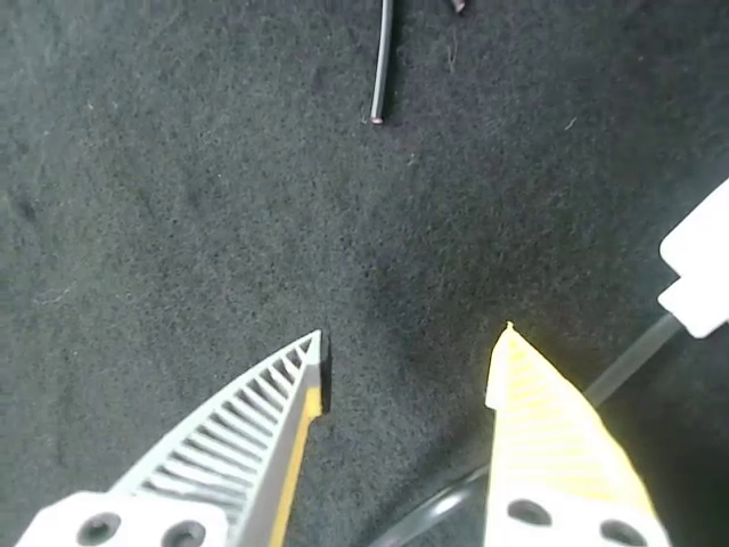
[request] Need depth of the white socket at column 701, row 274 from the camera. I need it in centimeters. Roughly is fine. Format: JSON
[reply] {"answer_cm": 11}
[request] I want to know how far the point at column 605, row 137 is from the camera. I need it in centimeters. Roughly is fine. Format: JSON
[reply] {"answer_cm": 12}
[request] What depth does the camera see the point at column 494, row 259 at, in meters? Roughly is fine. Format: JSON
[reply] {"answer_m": 0.13}
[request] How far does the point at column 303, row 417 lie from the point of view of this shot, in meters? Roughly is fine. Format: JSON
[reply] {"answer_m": 0.11}
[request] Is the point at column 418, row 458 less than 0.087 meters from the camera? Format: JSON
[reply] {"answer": false}
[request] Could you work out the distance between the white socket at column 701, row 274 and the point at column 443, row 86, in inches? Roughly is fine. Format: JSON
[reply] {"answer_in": 3}
